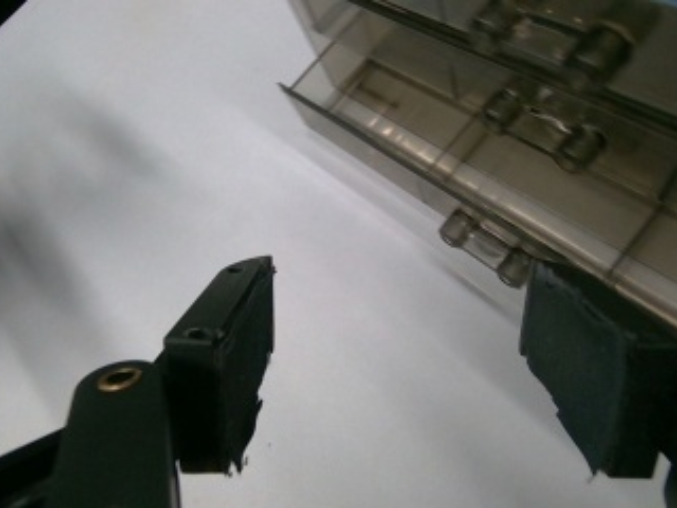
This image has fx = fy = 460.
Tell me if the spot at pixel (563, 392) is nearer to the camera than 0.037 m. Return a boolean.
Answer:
false
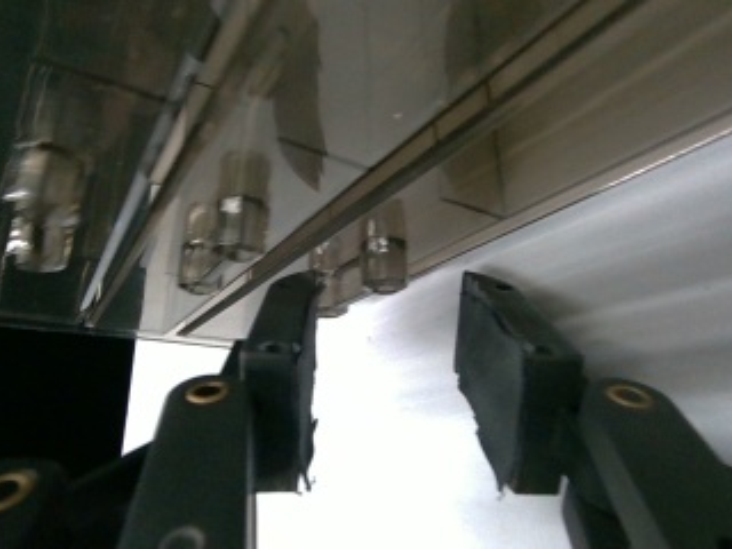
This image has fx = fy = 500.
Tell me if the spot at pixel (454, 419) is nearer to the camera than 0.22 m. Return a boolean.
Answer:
true
